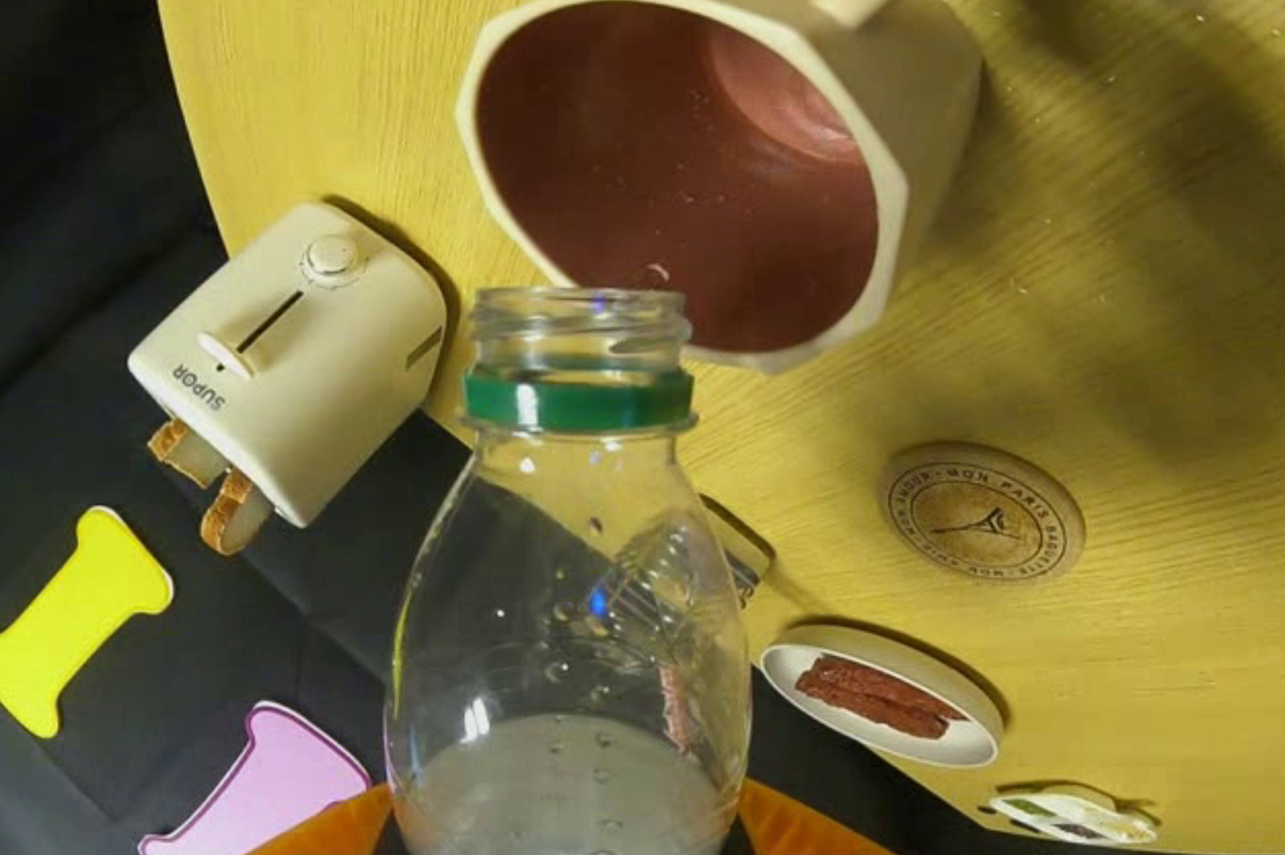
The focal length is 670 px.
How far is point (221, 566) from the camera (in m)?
0.63
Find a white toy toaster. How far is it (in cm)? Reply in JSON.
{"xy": [286, 366], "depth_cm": 31.1}
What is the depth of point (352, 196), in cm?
33.4
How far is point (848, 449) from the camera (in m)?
0.29
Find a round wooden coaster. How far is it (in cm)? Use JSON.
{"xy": [981, 510], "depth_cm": 25.5}
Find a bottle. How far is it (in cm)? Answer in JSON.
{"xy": [570, 648], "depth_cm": 8.9}
